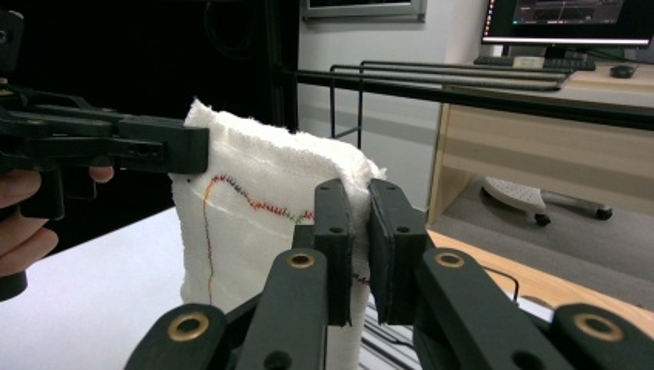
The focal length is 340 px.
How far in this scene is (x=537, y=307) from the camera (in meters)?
0.390

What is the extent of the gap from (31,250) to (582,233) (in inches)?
77.50

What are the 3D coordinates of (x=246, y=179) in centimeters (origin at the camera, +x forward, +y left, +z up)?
(15.8, 3.8, 0.2)

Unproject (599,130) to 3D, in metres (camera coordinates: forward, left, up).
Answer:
(1.134, -0.931, 0.186)

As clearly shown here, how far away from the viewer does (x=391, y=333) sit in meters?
0.358

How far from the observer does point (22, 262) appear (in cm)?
17.8

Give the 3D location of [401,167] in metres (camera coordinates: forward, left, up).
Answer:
(1.606, -0.361, 0.083)

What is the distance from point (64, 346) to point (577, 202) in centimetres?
222.8

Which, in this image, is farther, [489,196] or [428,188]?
[489,196]

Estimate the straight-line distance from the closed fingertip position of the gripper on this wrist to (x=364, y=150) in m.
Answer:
1.615

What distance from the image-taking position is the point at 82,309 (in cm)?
39.0

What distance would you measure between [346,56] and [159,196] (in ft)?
3.802

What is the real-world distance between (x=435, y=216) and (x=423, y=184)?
0.225 m

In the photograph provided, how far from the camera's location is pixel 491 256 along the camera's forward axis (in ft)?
1.643

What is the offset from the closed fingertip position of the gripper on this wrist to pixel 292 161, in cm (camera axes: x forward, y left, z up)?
(2.1, 2.2, 1.6)

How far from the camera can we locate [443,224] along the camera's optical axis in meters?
1.684

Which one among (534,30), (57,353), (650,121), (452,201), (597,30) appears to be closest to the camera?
(57,353)

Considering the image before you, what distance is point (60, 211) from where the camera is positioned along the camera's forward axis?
0.164m

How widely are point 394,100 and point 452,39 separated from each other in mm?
337

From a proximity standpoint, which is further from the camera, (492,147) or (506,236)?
(506,236)

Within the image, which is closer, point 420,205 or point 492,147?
point 492,147

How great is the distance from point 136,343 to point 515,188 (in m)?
1.868

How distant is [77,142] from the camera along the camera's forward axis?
145 millimetres

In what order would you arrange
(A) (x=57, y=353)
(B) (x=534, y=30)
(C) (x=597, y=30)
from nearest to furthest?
(A) (x=57, y=353) < (C) (x=597, y=30) < (B) (x=534, y=30)

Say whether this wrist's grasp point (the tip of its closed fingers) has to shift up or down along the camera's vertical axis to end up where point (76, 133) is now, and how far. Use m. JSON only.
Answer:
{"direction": "up", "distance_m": 0.029}

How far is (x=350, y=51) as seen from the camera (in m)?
1.575

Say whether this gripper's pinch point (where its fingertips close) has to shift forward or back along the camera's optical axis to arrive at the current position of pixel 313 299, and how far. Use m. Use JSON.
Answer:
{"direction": "back", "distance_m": 0.059}
